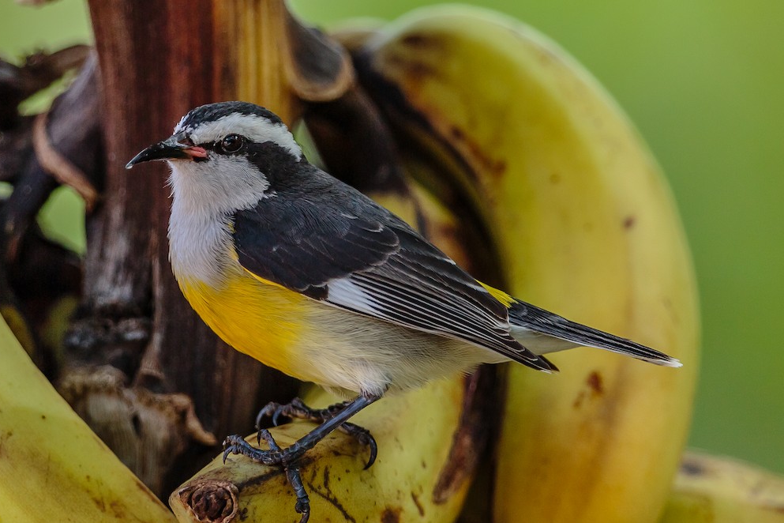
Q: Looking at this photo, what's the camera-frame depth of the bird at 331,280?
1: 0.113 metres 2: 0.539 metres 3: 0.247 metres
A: 3
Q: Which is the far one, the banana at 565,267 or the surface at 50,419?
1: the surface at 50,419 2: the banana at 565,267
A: 2
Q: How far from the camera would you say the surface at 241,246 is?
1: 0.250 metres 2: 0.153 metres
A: 1
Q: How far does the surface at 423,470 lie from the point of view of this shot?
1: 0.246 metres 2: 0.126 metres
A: 1
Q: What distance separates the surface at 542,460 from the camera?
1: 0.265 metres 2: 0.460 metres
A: 1
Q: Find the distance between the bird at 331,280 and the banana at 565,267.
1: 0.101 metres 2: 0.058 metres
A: 2
